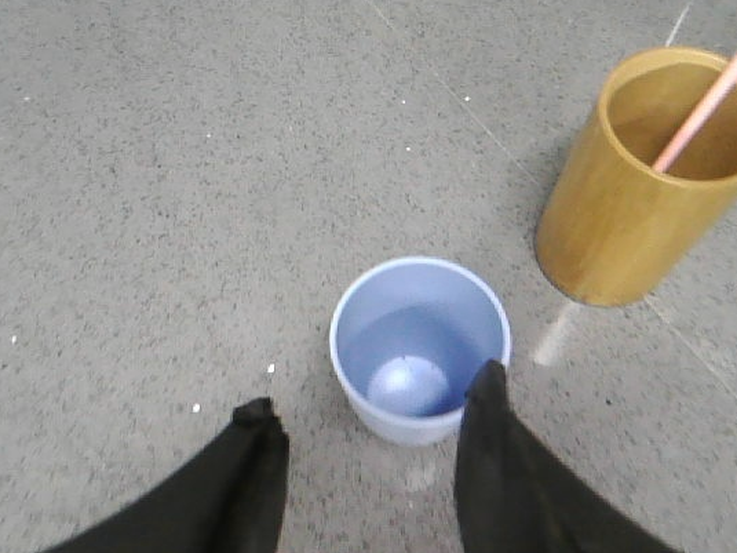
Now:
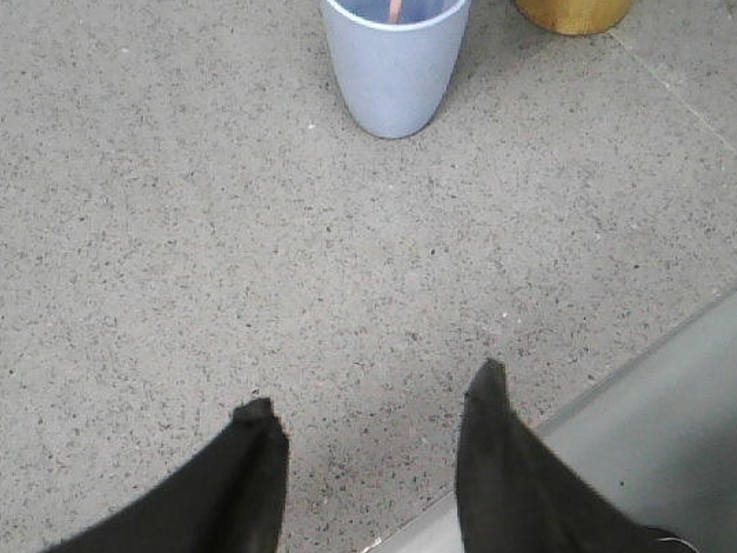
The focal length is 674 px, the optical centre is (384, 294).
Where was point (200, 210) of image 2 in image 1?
hidden
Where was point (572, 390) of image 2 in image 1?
out of view
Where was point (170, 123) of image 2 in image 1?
[168, 427]
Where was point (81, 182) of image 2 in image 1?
[71, 508]
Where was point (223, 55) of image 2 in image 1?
[227, 337]
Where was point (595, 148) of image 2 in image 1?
[637, 451]
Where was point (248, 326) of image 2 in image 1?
out of view
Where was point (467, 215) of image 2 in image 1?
hidden
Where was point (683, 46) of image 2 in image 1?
[727, 317]
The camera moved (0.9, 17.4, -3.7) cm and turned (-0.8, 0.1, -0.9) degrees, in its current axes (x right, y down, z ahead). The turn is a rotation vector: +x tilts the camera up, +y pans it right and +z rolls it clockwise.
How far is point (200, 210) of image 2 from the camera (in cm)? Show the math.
Same point in image 1: hidden, so can't triangulate
Depth ≈ 39.8 cm
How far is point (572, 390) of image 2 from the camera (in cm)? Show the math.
Same point in image 1: out of view, so can't triangulate
Depth ≈ 35.7 cm
